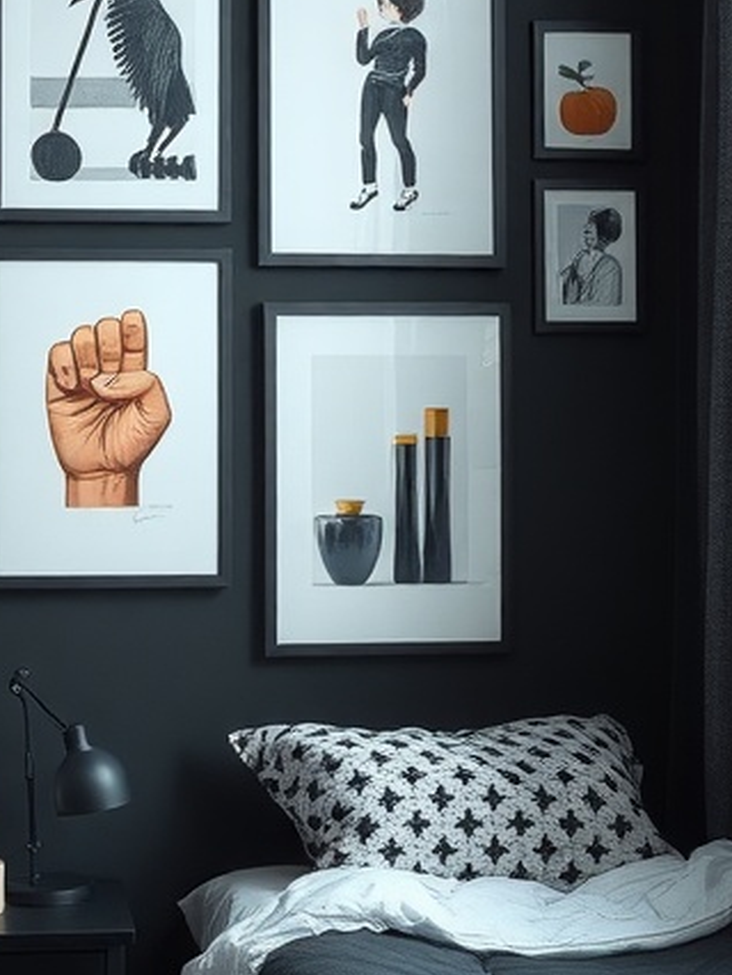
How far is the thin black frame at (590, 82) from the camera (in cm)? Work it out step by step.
Endpoints: (583, 27), (583, 157)
Physical size ≈ 25.4 cm
Size in the image = 157 - 27 = 130 px
Focal length ≈ 1890 px
Distance = focal length * physical size / size in the image = 1890 * 25.4 / 130 = 369.3 cm
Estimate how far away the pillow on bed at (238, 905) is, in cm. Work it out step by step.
Endpoints: (194, 944), (306, 869)
Physical size ≈ 23.7 cm
Size in the image = sqrt((306 - 194)^2 + (944 - 869)^2) = 135 px
Distance = focal length * physical size / size in the image = 1890 * 23.7 / 135 = 331.8 cm
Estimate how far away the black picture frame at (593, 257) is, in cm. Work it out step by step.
Endpoints: (586, 188), (586, 328)
Physical size ≈ 27.3 cm
Size in the image = 328 - 188 = 140 px
Distance = focal length * physical size / size in the image = 1890 * 27.3 / 140 = 368.6 cm
